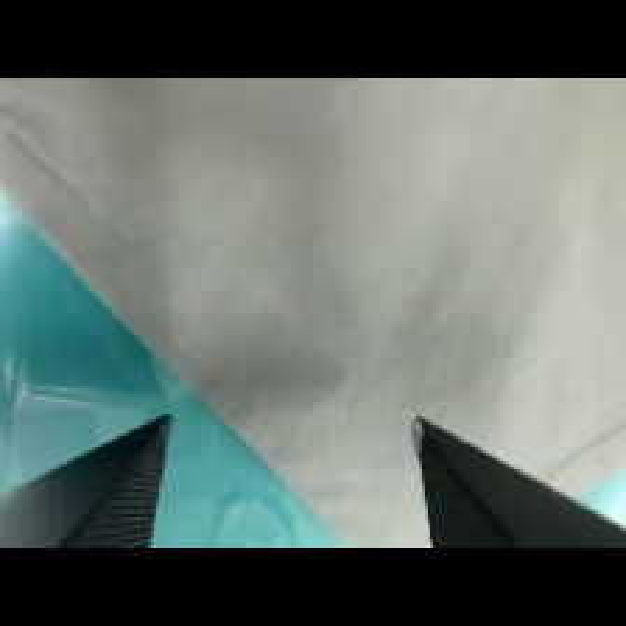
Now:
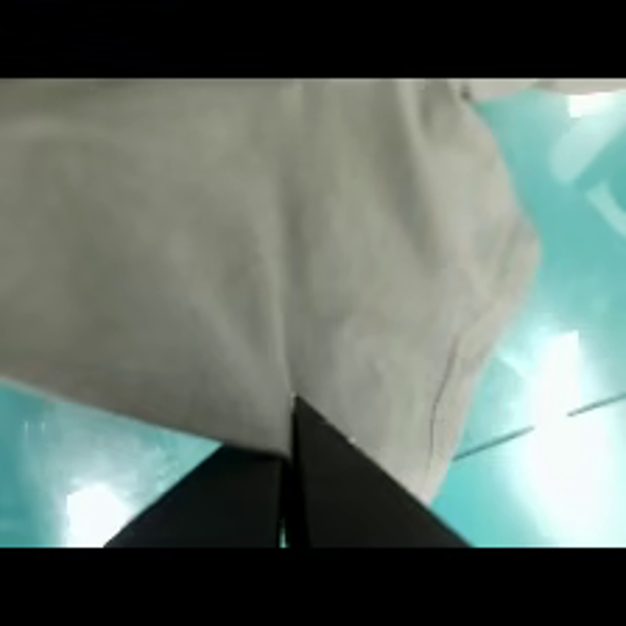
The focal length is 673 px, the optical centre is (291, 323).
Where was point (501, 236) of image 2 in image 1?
out of view
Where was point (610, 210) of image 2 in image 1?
out of view
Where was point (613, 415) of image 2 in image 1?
out of view
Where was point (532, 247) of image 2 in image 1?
out of view
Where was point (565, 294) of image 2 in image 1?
out of view
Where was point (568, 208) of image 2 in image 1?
out of view
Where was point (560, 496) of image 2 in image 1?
out of view
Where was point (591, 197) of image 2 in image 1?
out of view
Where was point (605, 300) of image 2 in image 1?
out of view
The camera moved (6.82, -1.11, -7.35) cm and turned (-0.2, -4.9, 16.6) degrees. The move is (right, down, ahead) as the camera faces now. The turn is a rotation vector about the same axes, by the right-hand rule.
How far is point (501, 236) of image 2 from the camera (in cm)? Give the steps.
In image 1: out of view, so can't triangulate
Depth by eye: about 29.8 cm
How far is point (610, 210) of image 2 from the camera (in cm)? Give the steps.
In image 1: out of view, so can't triangulate
Depth by eye: about 31.5 cm
